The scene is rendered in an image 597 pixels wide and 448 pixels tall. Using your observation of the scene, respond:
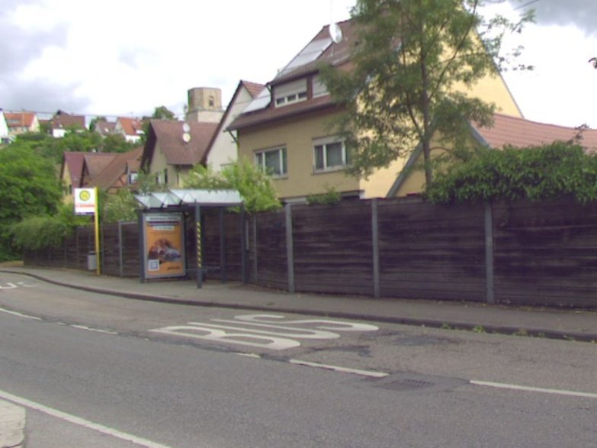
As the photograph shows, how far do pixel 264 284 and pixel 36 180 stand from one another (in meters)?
33.1

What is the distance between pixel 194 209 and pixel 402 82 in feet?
26.2

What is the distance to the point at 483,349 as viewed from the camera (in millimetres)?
9800

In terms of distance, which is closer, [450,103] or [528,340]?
[528,340]

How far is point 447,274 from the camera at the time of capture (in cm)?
1434

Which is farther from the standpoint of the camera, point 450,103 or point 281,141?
point 281,141

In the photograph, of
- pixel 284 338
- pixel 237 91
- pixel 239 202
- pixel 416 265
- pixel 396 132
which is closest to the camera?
pixel 284 338

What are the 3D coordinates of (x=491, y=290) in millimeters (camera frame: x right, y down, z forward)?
(3510, 1179, 13498)

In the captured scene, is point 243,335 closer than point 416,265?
Yes

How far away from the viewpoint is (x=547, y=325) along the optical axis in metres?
10.8

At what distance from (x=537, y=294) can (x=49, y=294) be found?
56.9ft

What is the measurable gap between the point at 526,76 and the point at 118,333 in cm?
899

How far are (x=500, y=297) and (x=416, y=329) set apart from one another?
2284 millimetres

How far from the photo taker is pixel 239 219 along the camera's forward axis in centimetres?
2316

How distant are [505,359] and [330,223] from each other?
8.57 meters

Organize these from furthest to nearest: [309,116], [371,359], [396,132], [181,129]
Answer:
1. [181,129]
2. [309,116]
3. [396,132]
4. [371,359]

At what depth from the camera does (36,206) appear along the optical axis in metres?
49.6

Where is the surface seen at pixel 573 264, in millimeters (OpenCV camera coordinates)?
(4585, 649, 12203)

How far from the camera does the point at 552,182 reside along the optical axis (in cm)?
1216

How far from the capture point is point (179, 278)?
26.4 meters

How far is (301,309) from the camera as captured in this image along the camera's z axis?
48.5ft

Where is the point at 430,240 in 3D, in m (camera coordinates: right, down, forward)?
(2.58, 0.30, 14.67)

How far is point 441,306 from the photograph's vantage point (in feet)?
45.5
